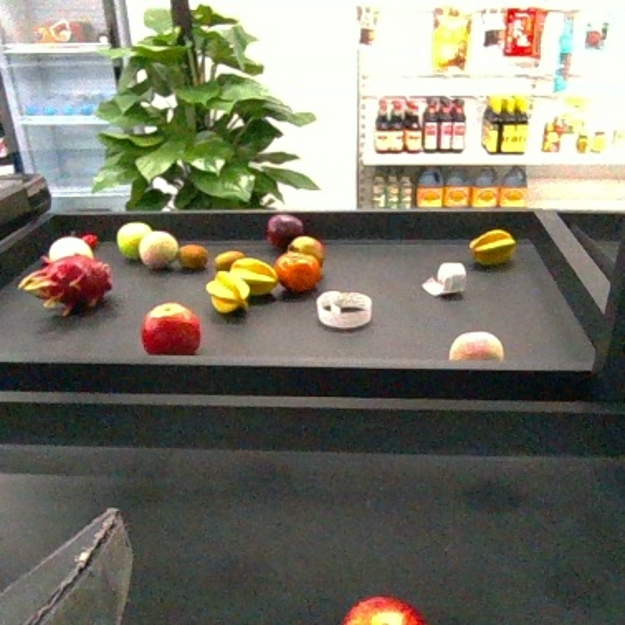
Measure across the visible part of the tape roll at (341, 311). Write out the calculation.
True size ≈ 9.2 cm
Edge pixels: (318, 310), (371, 310)
Size in pixels = 371 - 318 = 53 px
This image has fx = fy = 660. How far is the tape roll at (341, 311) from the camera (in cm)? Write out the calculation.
Distance = focal length × true size / size in pixels = 660 × 9.2 / 53 = 114.6 cm
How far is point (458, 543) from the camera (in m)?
0.70
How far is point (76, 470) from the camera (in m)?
0.82
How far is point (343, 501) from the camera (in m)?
0.76
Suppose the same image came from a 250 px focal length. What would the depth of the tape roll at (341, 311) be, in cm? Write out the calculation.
Distance = focal length × true size / size in pixels = 250 × 9.2 / 53 = 43.4 cm
